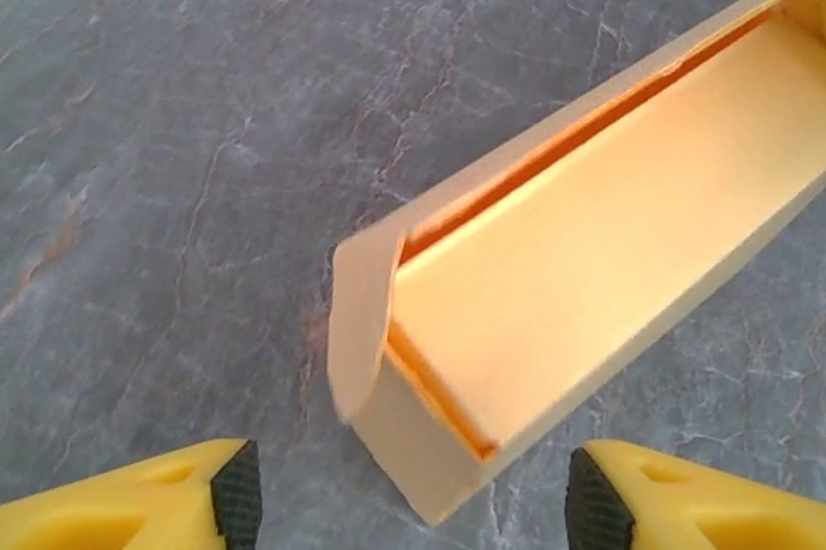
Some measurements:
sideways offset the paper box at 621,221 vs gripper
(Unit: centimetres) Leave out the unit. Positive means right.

4.3

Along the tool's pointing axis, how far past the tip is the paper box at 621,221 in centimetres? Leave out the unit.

6.0

